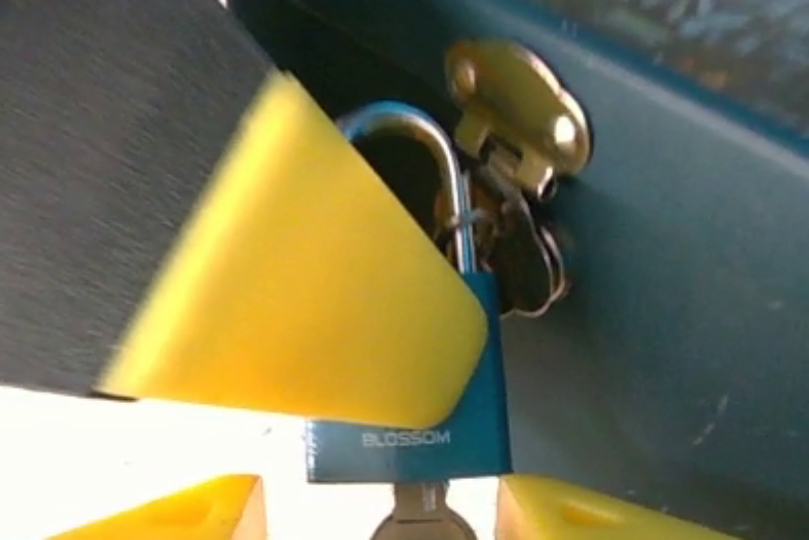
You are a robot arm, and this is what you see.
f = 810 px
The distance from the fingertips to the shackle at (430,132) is 4.7 cm.
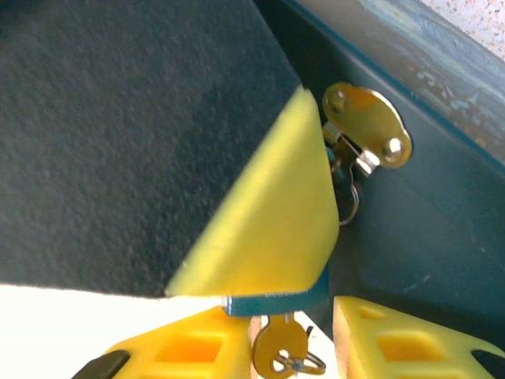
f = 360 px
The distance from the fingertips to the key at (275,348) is 1.5 cm.
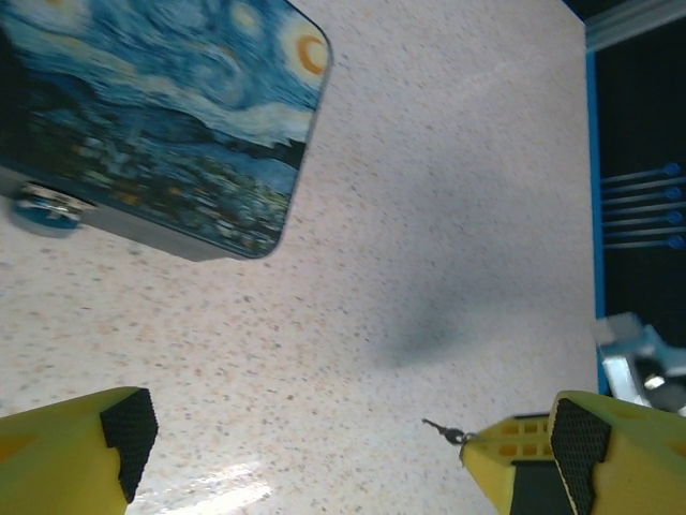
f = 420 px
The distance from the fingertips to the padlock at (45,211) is 15.7 cm.
